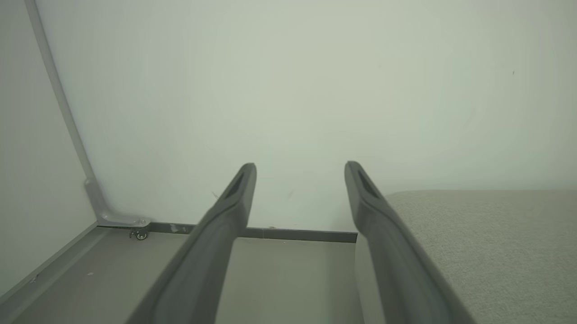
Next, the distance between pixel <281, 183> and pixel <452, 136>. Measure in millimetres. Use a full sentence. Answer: Between pixel <281, 183> and pixel <452, 136>, the distance is 526 mm.
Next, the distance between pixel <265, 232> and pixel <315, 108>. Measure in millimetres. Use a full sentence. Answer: Between pixel <265, 232> and pixel <315, 108>, the distance is 504 mm.
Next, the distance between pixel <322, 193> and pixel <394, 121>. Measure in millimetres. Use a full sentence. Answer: Between pixel <322, 193> and pixel <394, 121>, the distance is 312 mm.
